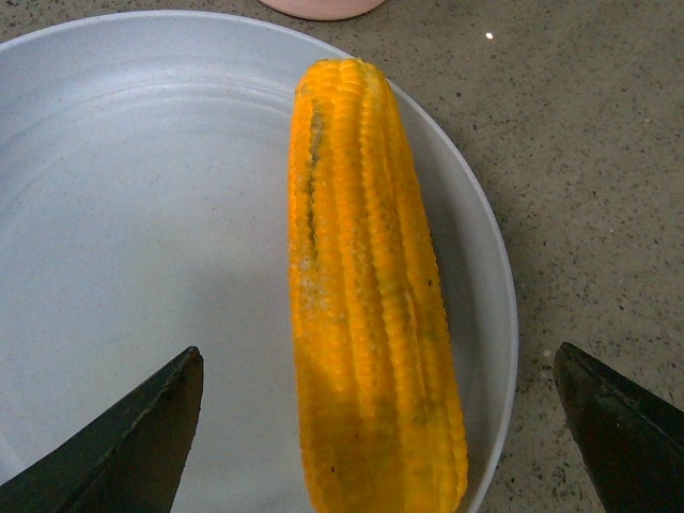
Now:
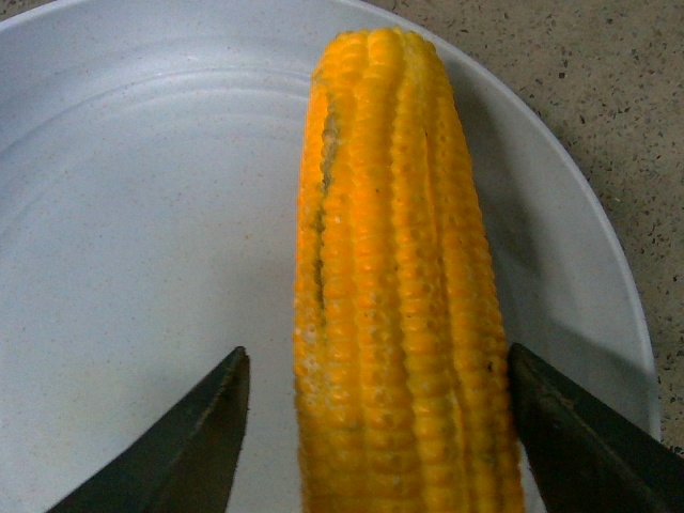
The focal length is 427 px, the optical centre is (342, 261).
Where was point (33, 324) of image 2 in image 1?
[33, 279]
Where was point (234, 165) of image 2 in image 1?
[203, 155]
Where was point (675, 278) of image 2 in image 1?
[546, 243]
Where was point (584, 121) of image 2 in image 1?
[475, 128]
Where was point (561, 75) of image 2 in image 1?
[458, 94]
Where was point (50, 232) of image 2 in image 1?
[48, 206]
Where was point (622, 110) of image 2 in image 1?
[504, 121]
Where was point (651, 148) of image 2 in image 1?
[526, 149]
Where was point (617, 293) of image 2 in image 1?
[490, 239]
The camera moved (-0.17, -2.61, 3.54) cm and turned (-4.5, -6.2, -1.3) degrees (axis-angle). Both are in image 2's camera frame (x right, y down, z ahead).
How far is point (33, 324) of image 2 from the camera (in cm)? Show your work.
Same point in image 1: (33, 279)
Lens distortion: small
Without the rotation = (33, 279) rotated by (4.5, 6.2, 1.3) degrees = (98, 239)
Disparity in y = 239 − 324 = -85 px
Pixels from centre = 239 − 261 = -22 px
Depth = (focal length × move down − pixels from centre × move ahead) ÷ disparity = (427 × (-2.61) − (-22) × 3.54) ÷ (-85) = (-1114.47 − (-77.88)) ÷ (-85) = -1036.59 ÷ (-85) = 12.2 cm
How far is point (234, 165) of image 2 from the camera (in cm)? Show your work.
Same point in image 1: (203, 155)
Lens distortion: small
Without the rotation = (203, 155) rotated by (4.5, 6.2, 1.3) degrees = (253, 120)
Disparity in y = 120 − 165 = -45 px
Pixels from centre = 120 − 261 = -141 px
Depth = (focal length × move down − pixels from centre × move ahead) ÷ disparity = (427 × (-2.61) − (-141) × 3.54) ÷ (-45) = (-1114.47 − (-499.14)) ÷ (-45) = -615.33 ÷ (-45) = 13.7 cm
